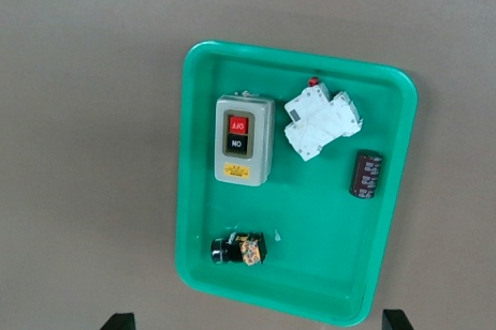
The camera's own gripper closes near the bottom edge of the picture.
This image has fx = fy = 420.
L/R of the green tray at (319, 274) w.r.t. gripper:
Right.
fingertip plane to the green tray:
37.7cm.
